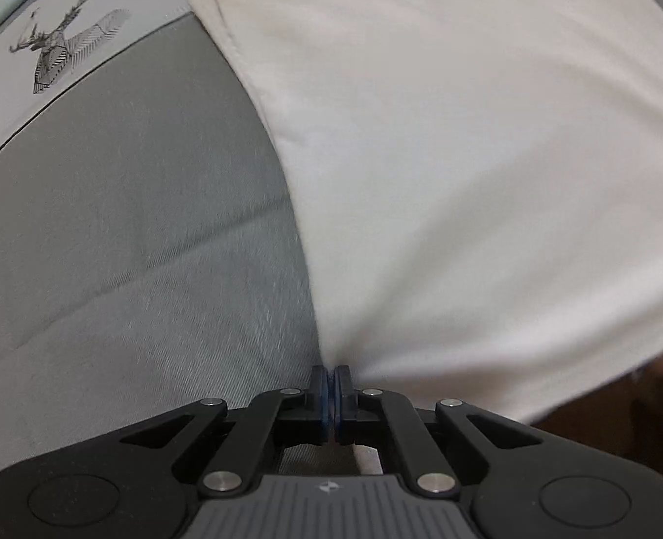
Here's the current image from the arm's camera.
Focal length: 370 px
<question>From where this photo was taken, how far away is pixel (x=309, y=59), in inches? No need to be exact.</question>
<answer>Approximately 8 in</answer>
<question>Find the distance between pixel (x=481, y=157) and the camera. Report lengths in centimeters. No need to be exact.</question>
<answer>Approximately 18 cm</answer>
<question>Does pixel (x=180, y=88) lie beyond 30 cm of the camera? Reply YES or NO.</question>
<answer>NO</answer>
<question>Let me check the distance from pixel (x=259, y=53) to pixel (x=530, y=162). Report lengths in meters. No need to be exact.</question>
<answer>Approximately 0.18 m</answer>
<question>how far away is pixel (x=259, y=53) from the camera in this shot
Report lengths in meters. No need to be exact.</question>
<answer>Approximately 0.21 m</answer>
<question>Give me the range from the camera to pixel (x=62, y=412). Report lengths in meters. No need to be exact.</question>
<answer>Approximately 0.18 m</answer>
